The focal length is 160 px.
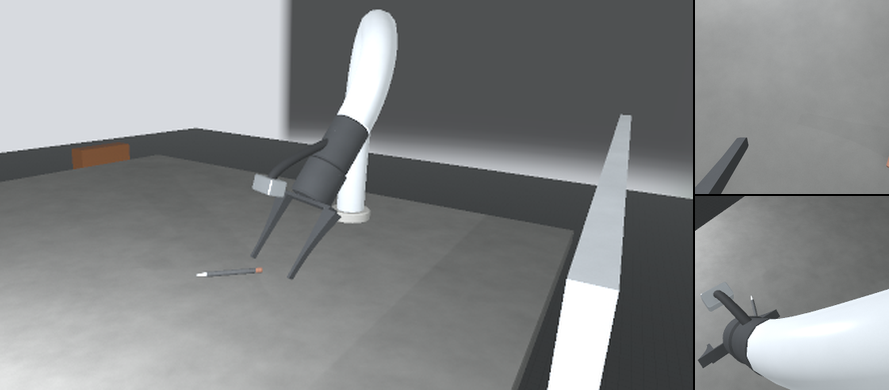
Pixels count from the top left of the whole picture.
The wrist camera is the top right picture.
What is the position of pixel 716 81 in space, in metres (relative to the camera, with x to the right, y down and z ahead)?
(-0.071, -0.015, 0.172)

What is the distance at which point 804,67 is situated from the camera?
0.159 metres

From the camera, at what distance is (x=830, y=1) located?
17.0 cm

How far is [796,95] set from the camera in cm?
15.4

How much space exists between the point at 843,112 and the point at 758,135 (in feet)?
0.257

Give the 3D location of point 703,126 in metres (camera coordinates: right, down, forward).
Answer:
(-0.077, 0.026, 0.164)

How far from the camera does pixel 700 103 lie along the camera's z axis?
0.557 feet

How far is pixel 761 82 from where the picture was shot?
0.163 metres

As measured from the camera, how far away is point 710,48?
182 millimetres

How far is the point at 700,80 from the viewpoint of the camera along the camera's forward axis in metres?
0.175

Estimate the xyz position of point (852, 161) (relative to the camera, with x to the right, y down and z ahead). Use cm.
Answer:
(5.1, 5.4, 13.3)

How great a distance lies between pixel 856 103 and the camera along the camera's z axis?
5.60 inches

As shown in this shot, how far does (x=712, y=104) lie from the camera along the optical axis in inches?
6.59
